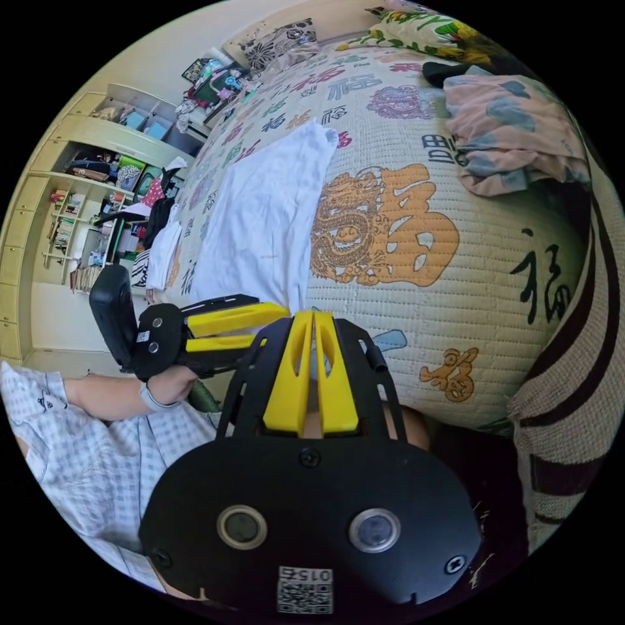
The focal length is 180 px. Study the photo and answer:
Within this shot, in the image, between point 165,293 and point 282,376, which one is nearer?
point 282,376

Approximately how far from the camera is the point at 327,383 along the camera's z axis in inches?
2.86

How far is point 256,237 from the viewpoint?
25.2 cm

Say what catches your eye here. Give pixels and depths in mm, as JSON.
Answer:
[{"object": "shirt", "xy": [260, 208], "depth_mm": 248}]

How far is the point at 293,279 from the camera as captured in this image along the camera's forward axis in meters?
0.227

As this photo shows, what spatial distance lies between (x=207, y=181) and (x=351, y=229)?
0.625m

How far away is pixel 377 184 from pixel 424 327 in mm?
181

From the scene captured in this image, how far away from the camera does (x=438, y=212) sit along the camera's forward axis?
15.0cm

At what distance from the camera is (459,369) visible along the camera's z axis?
0.136m

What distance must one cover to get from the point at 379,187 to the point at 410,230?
74 millimetres

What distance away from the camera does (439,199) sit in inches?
5.86

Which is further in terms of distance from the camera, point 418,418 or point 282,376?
point 418,418

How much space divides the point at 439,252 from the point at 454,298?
4.9cm

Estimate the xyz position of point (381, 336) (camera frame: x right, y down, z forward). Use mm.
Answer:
(72, 19, 176)

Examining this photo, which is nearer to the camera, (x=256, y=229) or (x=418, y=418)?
(x=418, y=418)

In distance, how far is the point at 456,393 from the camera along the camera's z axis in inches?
5.44

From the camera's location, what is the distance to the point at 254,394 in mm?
67

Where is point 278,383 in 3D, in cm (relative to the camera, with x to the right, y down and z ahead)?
(-1.3, 2.7, 7.3)
